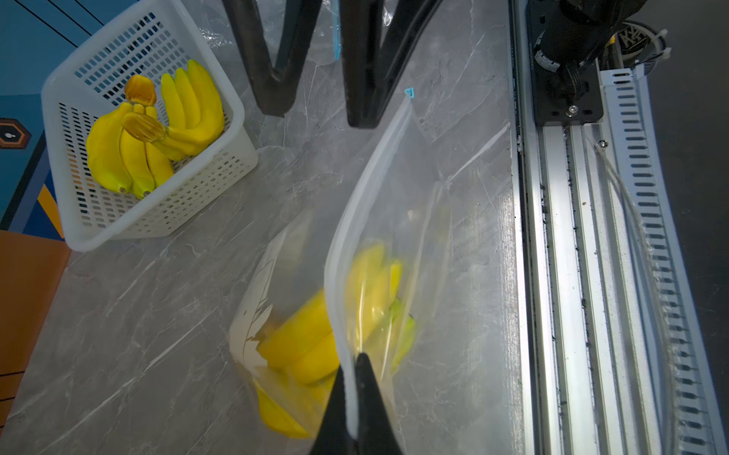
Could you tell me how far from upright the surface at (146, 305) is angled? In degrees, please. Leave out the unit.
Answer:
90
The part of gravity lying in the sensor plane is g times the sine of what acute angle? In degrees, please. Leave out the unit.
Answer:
19
